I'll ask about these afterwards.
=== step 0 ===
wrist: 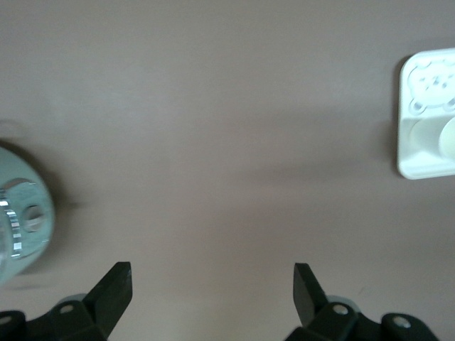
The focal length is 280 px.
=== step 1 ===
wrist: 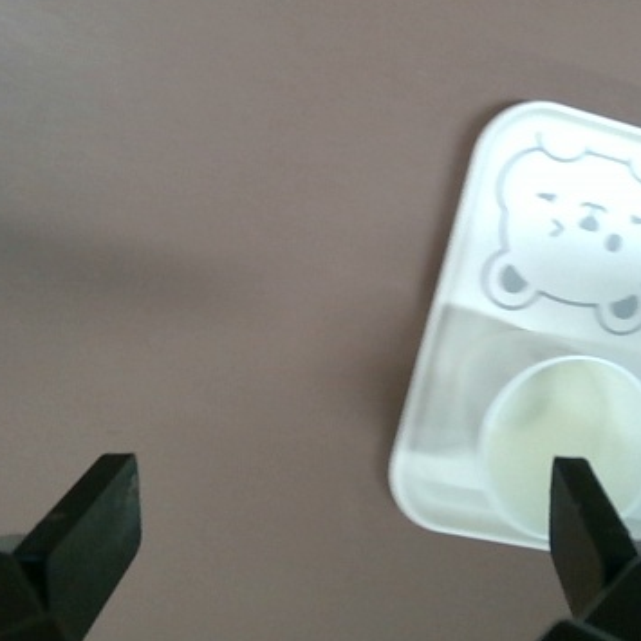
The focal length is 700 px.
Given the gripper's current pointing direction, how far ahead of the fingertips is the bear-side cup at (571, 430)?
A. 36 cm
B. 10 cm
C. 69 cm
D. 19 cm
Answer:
D. 19 cm
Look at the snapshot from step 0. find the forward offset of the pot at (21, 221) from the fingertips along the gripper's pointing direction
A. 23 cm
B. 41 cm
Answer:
A. 23 cm
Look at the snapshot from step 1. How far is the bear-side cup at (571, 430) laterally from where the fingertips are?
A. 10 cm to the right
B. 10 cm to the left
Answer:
A. 10 cm to the right
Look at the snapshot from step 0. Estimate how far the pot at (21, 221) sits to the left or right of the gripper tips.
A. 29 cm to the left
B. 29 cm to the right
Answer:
A. 29 cm to the left
